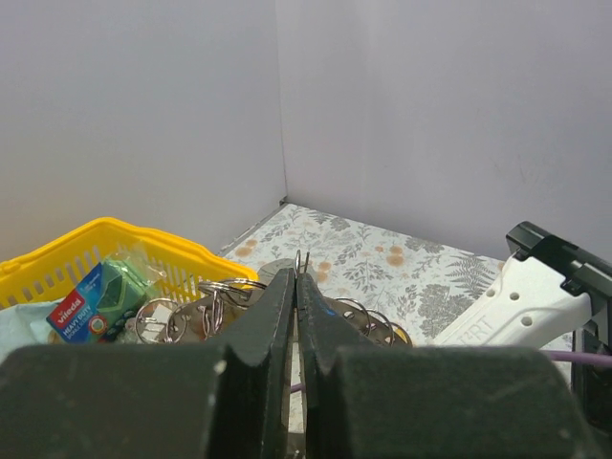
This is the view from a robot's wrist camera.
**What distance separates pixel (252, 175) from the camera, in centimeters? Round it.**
97 cm

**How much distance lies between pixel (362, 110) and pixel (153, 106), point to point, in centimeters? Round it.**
47 cm

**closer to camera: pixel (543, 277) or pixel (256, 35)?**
Pixel (543, 277)

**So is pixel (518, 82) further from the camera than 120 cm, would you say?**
No

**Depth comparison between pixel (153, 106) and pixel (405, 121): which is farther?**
Pixel (405, 121)

